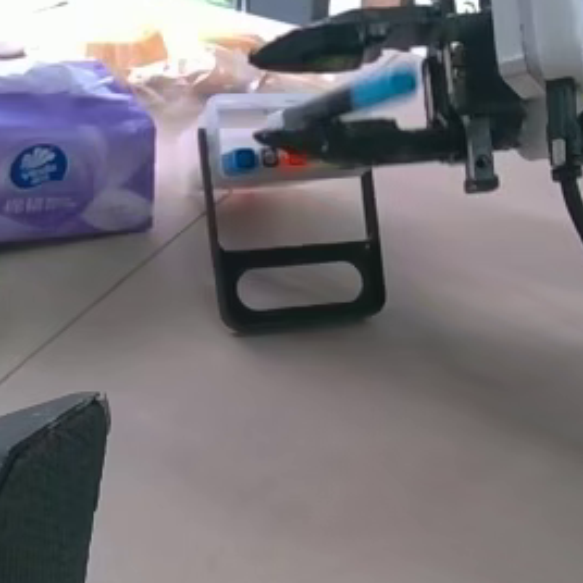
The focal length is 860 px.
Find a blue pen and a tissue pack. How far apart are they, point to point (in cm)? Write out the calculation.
Blue pen: pixel (357, 90), depth: about 33.6 cm
Tissue pack: pixel (11, 151), depth: about 38.0 cm
Difference across the image: about 15.2 cm
Depth difference = 38.0 - 33.6 = 4.4 cm
Total distance = sqrt(difference across the image^2 + depth difference^2) = sqrt(15.2^2 + 4.4^2) = 15.8 cm
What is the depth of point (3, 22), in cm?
59.1
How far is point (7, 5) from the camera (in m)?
0.615
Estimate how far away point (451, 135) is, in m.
0.335
